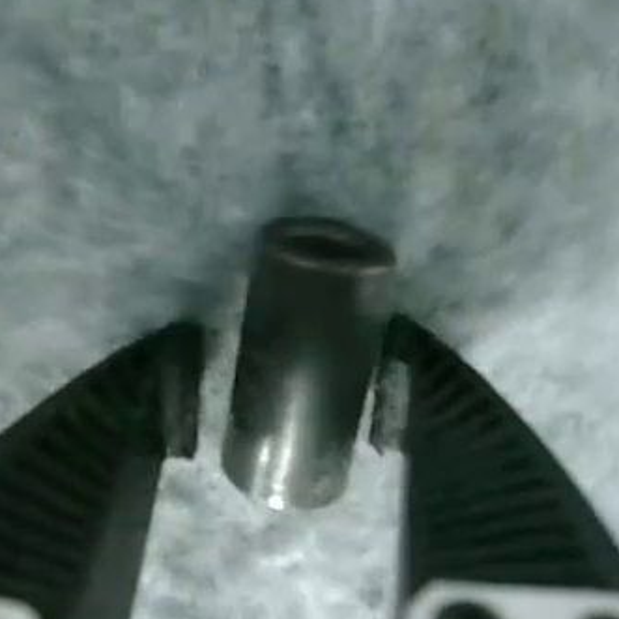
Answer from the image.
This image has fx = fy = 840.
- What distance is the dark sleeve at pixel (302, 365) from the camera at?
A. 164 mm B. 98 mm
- B
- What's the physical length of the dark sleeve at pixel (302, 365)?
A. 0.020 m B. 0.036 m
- B
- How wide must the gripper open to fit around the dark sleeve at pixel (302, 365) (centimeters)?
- 1.7 cm.
